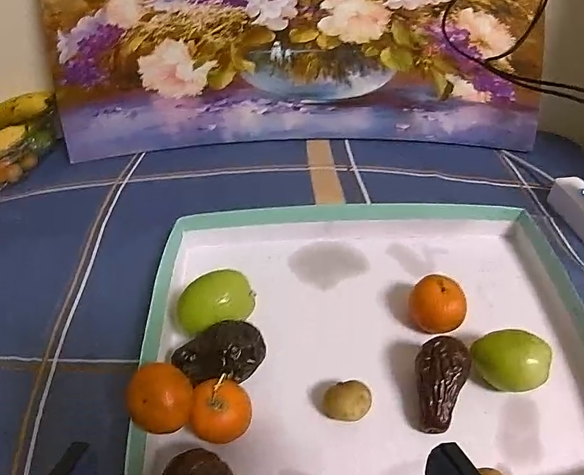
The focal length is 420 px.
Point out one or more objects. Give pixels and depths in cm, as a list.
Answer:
- tray [333,215]: 32.6 cm
- floral painting [292,9]: 41.2 cm

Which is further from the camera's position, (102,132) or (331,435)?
(102,132)

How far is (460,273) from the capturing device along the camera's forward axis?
306 mm

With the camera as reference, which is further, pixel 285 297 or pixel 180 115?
pixel 180 115

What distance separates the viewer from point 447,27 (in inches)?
16.47

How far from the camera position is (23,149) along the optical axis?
454 millimetres

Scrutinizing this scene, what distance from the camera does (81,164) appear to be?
1.555 feet

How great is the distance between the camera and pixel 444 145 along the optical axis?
484mm

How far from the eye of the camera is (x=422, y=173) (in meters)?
0.423

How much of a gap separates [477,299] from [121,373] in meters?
0.254

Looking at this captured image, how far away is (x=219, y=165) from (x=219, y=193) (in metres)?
0.056

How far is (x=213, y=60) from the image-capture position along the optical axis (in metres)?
0.435

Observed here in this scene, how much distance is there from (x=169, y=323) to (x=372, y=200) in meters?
0.205

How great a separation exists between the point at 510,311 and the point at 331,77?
308 mm

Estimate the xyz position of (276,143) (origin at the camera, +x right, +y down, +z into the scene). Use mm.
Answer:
(-16, -108, 477)

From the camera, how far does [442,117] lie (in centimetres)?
46.8

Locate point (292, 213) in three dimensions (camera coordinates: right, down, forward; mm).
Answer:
(0, -19, 325)

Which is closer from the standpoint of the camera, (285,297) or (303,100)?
(285,297)
